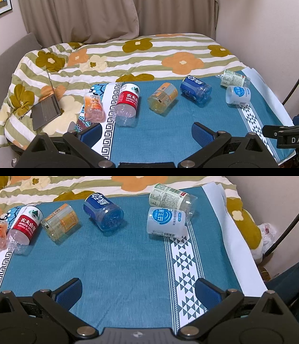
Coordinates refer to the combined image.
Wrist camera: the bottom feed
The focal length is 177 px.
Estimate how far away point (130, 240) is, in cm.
38.4
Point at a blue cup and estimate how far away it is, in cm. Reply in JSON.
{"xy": [103, 214], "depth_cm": 35.9}
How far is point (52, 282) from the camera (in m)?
0.326
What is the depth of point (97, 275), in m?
0.333
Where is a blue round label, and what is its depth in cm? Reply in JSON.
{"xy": [166, 221], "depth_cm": 34.1}
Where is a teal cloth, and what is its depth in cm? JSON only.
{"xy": [110, 262], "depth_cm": 35.0}
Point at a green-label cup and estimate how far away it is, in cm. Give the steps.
Position in the image: (170, 196)
Opposite edges: (150, 192), (195, 209)
Apparent size = sqrt((195 - 150)^2 + (209 - 192)^2) = 48 px
Physical size: about 11.1 cm
Distance from the camera = focal length * physical size / apparent size = 177 * 11.1 / 48 = 40.9 cm
